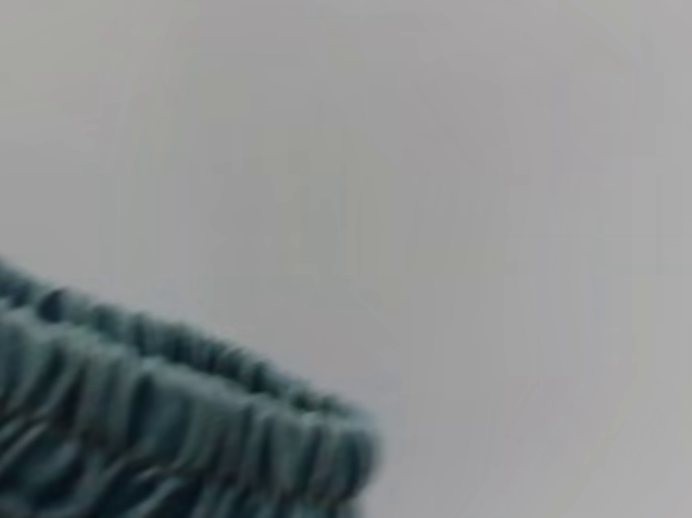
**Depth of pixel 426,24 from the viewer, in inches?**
I'd say 13.2 in.

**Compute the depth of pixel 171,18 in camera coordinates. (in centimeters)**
I'd say 34.2 cm.

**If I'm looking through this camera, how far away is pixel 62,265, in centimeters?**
It's about 37.1 cm away.

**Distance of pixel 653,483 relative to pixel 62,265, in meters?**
approx 0.233 m

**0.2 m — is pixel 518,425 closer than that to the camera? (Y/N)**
N

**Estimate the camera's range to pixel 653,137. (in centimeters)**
Depth: 32.3 cm.

